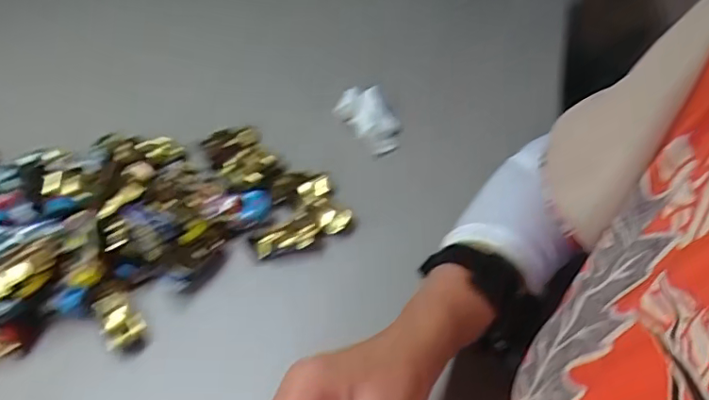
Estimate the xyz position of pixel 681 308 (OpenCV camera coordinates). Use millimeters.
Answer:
(138, 46, 228)

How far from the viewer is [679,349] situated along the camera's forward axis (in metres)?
0.218

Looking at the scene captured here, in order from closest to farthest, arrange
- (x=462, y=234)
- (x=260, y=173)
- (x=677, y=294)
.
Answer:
(x=677, y=294) → (x=462, y=234) → (x=260, y=173)

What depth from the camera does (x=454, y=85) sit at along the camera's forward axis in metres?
0.847

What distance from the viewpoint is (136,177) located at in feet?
1.730

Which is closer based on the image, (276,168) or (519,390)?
(519,390)

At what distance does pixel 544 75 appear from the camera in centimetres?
98.0

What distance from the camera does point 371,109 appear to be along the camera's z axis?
0.628 meters

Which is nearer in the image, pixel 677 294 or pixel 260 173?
pixel 677 294

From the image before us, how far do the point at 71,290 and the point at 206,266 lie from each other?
0.359 feet

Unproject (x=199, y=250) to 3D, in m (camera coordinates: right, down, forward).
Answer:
(-0.142, 0.046, 0.495)

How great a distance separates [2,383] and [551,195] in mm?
439

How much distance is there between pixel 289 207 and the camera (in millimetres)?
532

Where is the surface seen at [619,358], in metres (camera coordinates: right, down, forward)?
(0.122, 0.073, 0.248)

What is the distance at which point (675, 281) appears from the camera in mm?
234

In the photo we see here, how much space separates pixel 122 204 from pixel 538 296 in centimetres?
39.3

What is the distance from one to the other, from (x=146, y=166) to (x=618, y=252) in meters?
0.427

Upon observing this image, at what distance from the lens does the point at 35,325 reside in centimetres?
44.5

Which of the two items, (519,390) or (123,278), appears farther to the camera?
(123,278)

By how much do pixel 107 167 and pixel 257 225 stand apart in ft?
0.535

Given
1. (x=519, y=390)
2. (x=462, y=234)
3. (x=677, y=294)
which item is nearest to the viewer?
(x=677, y=294)

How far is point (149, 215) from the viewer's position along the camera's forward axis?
19.08 inches

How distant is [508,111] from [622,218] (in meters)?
0.681
